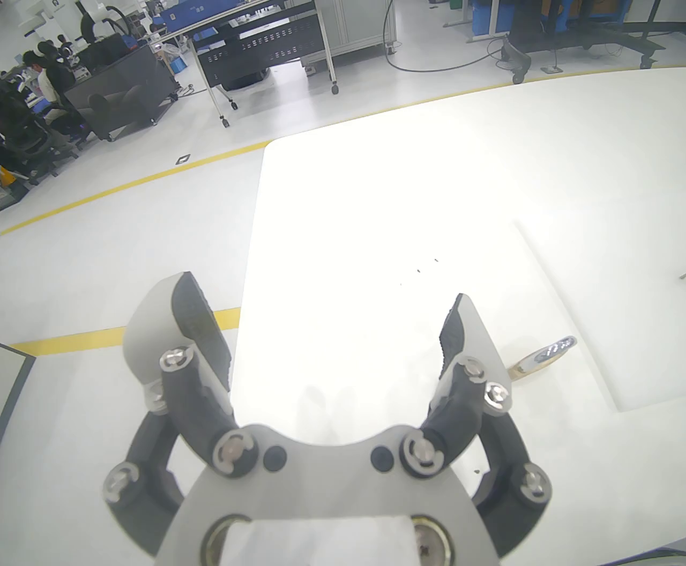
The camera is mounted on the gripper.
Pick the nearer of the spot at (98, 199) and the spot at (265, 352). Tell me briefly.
Should be the spot at (265, 352).
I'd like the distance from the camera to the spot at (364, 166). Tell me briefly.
About 39.6cm from the camera.
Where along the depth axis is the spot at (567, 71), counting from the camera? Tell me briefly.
Roughly 166.5cm from the viewpoint.
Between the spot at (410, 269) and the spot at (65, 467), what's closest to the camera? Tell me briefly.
The spot at (410, 269), I think.
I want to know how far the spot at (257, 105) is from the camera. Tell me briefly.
244.2cm.
